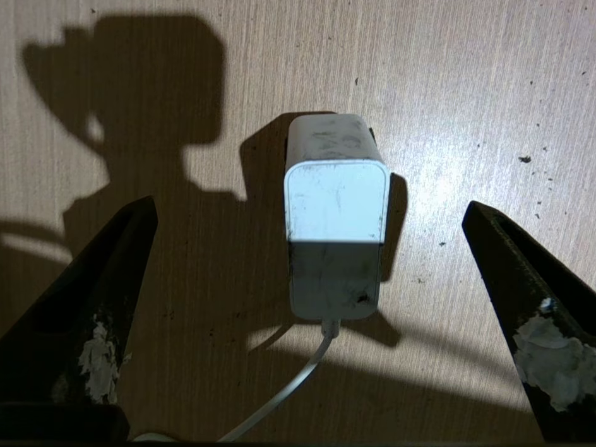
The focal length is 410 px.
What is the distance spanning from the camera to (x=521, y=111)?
156mm

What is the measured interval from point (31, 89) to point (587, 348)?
191 millimetres

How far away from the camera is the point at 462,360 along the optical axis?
0.178m

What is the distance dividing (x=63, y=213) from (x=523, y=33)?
7.41 inches

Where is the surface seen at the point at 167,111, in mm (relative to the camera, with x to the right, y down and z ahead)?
(-50, -43, 157)

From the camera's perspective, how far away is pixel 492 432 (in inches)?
7.30

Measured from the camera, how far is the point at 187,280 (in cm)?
17.1

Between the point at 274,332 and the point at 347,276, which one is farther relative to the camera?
the point at 274,332

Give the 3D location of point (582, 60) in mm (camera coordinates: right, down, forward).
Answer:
(101, -58, 152)

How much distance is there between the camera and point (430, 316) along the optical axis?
0.569 ft

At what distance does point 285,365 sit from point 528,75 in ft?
0.486

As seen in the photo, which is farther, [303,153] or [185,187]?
[185,187]

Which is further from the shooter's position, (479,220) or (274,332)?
(274,332)

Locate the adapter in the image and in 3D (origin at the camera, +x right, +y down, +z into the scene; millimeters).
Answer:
[336, 212], at (10, -3, 112)

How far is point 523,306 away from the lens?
3.78 inches

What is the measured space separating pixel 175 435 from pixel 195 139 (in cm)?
13.7

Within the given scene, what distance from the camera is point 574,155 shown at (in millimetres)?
159

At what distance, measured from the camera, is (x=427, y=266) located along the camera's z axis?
6.63 inches
